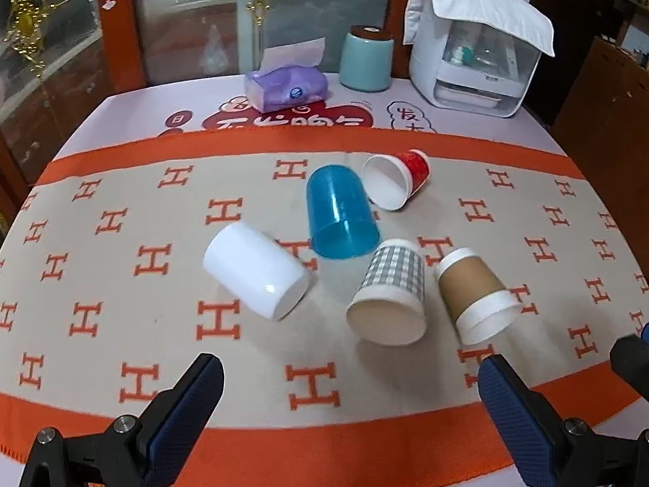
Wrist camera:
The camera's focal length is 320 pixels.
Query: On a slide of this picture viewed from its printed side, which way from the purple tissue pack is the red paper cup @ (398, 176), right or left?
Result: Right.
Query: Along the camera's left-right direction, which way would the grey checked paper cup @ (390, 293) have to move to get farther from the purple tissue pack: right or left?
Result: Right.
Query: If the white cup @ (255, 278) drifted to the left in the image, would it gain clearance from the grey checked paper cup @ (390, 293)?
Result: Yes.
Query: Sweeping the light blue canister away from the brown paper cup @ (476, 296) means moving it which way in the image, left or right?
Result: Left.
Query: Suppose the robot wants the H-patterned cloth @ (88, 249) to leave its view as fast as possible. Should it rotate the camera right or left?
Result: Right.
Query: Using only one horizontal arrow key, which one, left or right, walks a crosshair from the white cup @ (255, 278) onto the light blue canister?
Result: Right.
